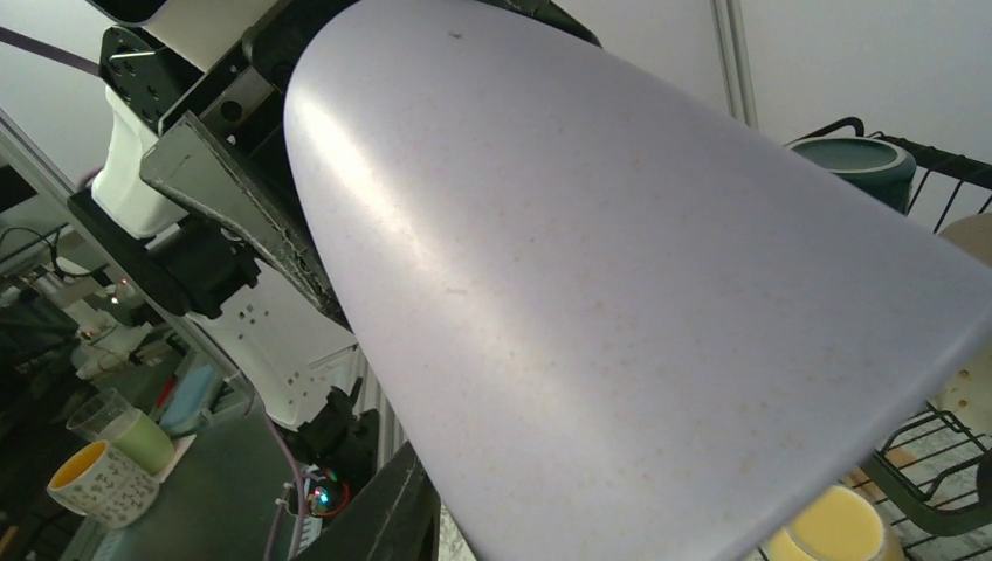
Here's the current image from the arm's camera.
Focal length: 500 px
**Moving the tan cup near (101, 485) away from the photo's centre by pulling: which side is the puller on, right or left?**
Left

**Which side edge of the frame is the tan cup closest to: left or right?**
Left

